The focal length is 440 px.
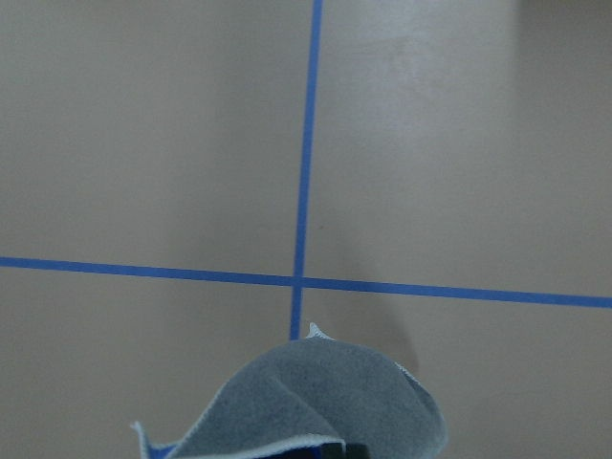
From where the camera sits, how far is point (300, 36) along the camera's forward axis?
47.6 cm

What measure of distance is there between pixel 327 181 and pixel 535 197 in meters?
0.208

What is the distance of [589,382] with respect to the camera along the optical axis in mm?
419

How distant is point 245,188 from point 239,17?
0.190 meters

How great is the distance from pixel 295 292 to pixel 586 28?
0.404m

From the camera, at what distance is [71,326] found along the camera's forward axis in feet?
1.525

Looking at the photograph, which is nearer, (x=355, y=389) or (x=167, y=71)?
(x=355, y=389)

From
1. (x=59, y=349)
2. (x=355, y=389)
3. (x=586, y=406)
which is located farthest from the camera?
(x=59, y=349)

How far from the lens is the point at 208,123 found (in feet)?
1.557

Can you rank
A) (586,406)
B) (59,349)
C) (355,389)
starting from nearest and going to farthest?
(355,389)
(586,406)
(59,349)

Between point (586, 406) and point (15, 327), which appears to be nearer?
point (586, 406)

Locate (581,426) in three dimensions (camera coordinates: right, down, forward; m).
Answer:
(0.259, 0.188, 0.415)

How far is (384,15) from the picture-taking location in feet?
1.545

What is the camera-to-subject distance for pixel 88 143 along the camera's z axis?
484 millimetres

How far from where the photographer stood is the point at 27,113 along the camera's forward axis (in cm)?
49.3

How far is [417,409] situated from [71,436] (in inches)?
15.96

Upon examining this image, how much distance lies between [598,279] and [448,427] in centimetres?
20.3

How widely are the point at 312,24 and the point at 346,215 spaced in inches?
8.31

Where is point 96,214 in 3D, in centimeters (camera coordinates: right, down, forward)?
(-22.7, -1.4, 47.5)

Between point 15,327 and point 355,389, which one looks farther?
point 15,327

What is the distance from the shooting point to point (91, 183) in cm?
47.9

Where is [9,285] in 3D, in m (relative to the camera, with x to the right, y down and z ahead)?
(-0.321, 0.062, 0.475)

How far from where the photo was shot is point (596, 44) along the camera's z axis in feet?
1.477
